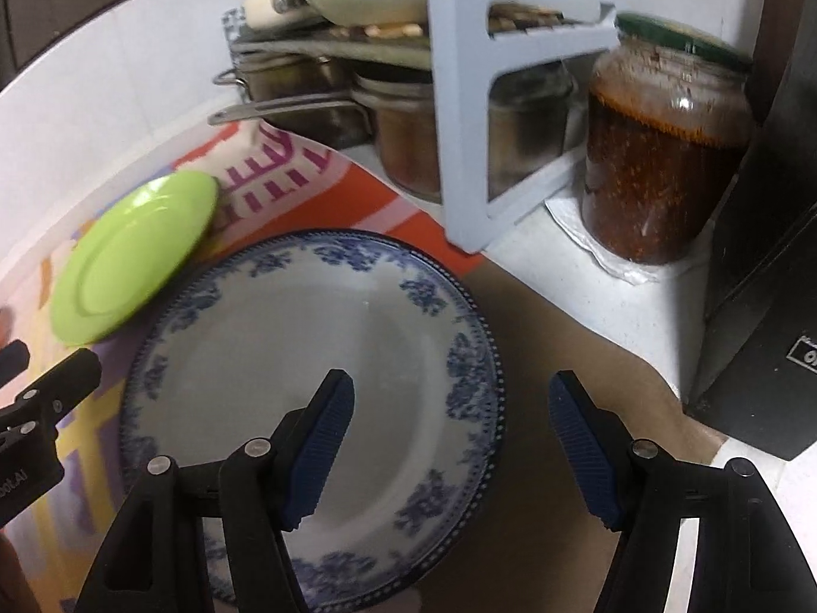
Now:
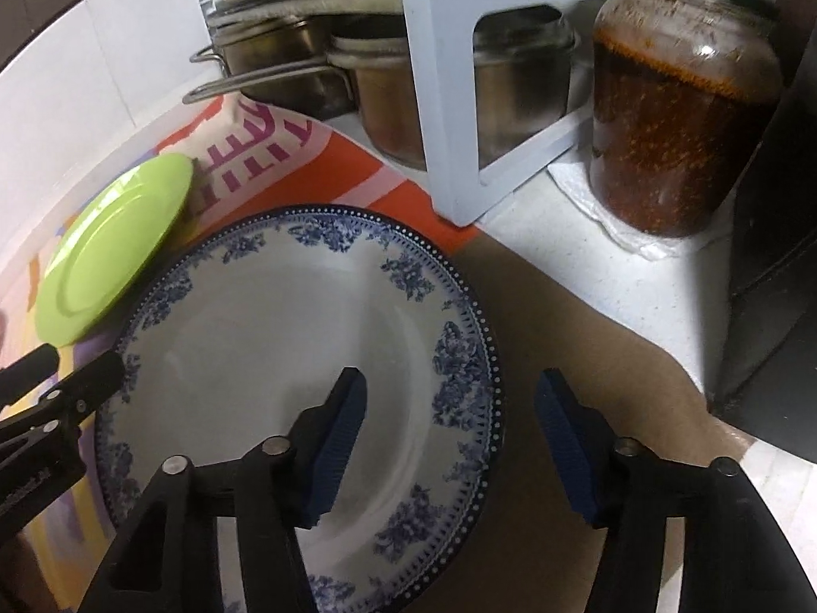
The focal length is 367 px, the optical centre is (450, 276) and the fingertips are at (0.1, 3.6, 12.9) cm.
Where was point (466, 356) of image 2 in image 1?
[474, 361]
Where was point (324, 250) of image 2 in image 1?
[347, 269]
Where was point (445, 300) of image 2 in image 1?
[457, 315]
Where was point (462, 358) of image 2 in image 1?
[471, 363]
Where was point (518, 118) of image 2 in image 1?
[520, 157]
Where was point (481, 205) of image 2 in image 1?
[487, 235]
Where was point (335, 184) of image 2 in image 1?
[354, 211]
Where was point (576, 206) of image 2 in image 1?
[569, 237]
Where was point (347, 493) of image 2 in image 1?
[368, 478]
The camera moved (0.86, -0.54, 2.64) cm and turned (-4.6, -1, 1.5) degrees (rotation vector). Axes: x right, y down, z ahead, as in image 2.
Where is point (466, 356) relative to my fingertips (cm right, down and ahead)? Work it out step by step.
Match in image 1: (474, 361)
Lens distortion: small
Corrected for the turn = (474, 361) rotated by (4.6, 1, -1.5) degrees = (482, 330)
Disparity in y = 330 - 356 = -26 px
Pixels from centre = 330 - 276 = 54 px
Depth = (focal length × move down - pixels from centre × move ahead) / disparity = (367 × (-0.54) - 54 × 2.64) / (-26) = (-198.18 - 142.56) / (-26) = -340.74 / (-26) = 13.1 cm
Right of the camera = (x - centre x) × depth / focal length = (466 - 450) × 13.1 / 367 = 0.6 cm
Down from the camera = (y - centre y) × depth / focal length = (356 - 276) × 13.1 / 367 = 2.9 cm
From the fingertips = (right, down, depth) - fingertips = (0.6, 2.9, 13.1) - (0.1, 3.6, 12.9) = (0.5, -0.7, 0.2) cm
Between the fingers? yes
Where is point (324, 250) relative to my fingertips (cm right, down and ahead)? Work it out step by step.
Match in image 1: (347, 269)
Lens distortion: too large to triangulate
Estimated depth ≈ 18.0 cm
Right of the camera ≈ -6.5 cm
Down from the camera ≈ -1.4 cm
From the fingertips = (right, down, depth) - fingertips = (-6.5, -1.4, 18.0) - (0.1, 3.6, 12.9) = (-6.6, -5.0, 5.1) cm
Between the fingers? no
